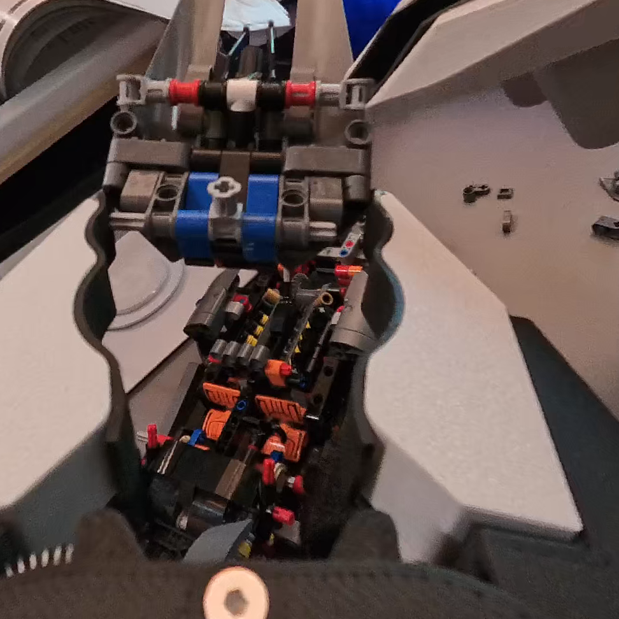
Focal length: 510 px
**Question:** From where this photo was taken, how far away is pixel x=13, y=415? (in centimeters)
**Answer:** about 6.9 cm

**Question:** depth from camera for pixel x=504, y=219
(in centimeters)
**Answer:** about 32.4 cm

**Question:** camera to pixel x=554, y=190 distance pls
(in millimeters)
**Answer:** about 340 mm

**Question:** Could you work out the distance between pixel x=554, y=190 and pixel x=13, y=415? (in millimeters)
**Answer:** about 345 mm

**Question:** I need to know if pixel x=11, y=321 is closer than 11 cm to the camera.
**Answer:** yep

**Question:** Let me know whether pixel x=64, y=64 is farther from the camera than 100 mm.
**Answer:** yep

